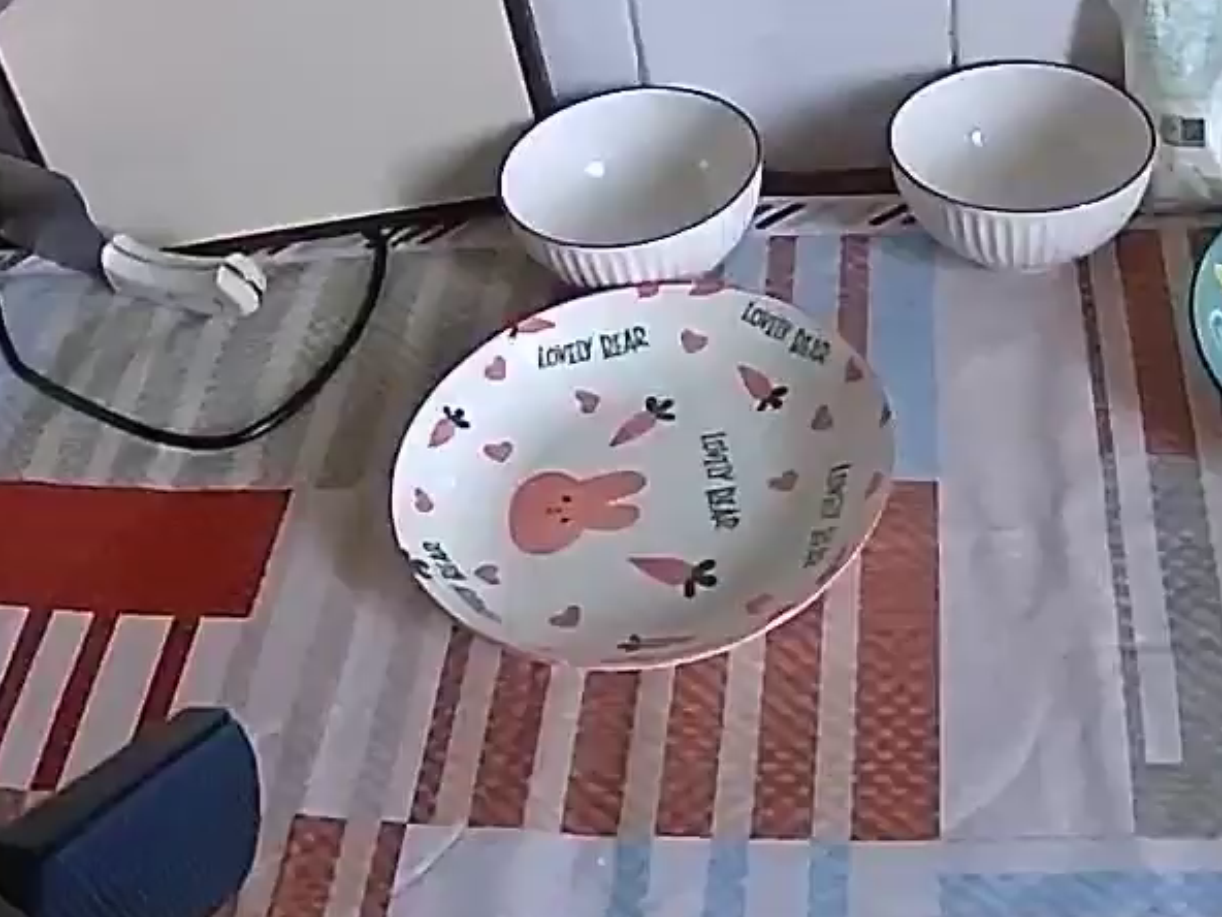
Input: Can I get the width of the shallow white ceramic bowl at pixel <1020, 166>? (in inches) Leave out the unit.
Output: 4.6
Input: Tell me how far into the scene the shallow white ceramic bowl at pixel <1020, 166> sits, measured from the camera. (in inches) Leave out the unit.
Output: 27.3
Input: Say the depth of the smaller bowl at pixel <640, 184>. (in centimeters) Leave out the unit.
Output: 71.8
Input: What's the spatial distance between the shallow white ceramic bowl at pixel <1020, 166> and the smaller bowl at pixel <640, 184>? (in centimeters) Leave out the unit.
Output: 17.6
